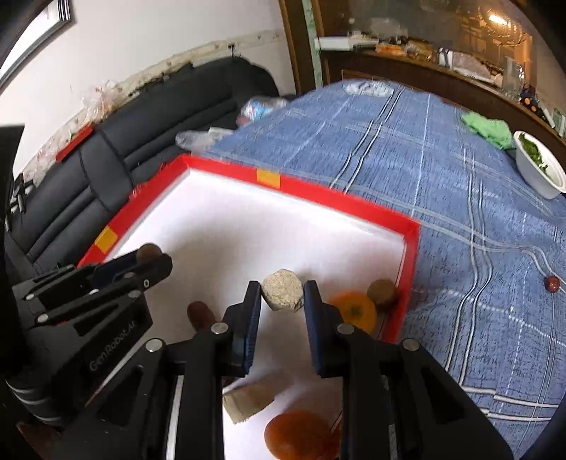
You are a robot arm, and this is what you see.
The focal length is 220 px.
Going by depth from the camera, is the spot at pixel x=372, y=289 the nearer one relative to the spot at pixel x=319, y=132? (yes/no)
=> yes
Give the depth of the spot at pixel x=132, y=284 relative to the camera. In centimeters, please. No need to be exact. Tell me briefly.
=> Estimated at 10 centimetres.
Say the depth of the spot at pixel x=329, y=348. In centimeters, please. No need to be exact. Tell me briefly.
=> Roughly 7 centimetres.
